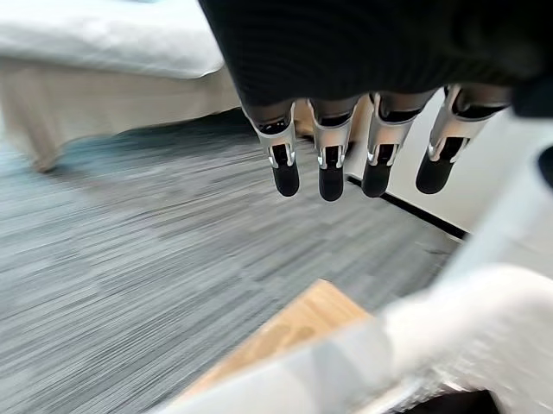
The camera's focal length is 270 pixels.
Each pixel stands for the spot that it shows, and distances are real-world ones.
The distance of the spot at pixel column 449, row 157 from the spot at pixel column 34, row 197 is about 1.080 meters.
The distance of the spot at pixel column 156, row 168 from the spot at pixel column 462, row 357 is about 1.155 meters.
The distance of the spot at pixel column 138, row 319 from the spot at pixel column 226, row 38 is about 0.710 meters.
